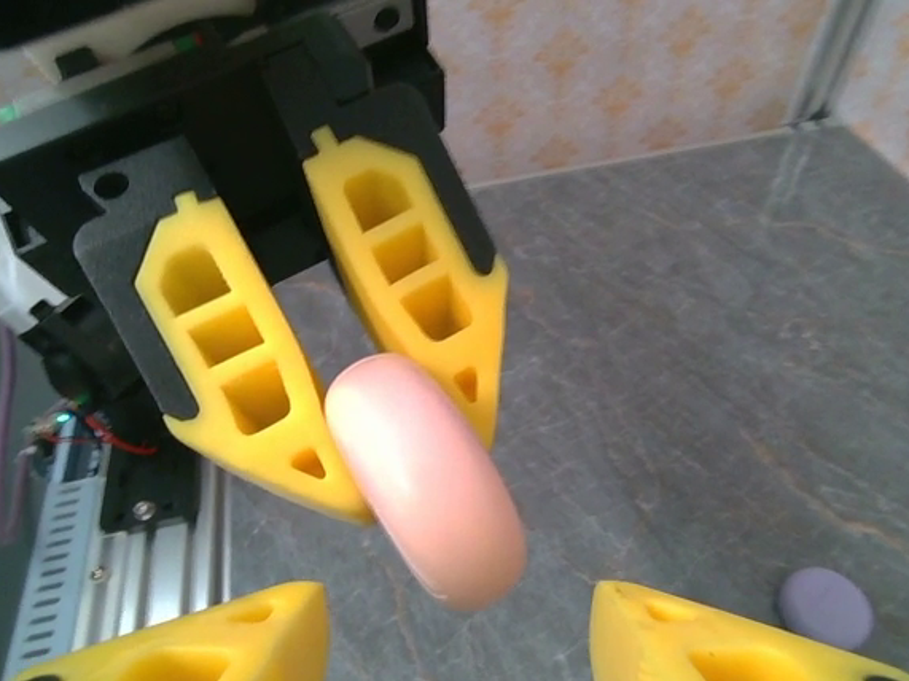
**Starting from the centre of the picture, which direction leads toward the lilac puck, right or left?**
right

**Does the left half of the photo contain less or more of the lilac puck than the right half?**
less

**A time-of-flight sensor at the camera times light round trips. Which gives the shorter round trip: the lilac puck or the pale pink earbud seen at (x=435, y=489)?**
the pale pink earbud

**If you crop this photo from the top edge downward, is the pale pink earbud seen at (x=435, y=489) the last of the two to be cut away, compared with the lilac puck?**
no

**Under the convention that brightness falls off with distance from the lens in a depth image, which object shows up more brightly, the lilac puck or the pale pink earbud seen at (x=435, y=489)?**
the pale pink earbud

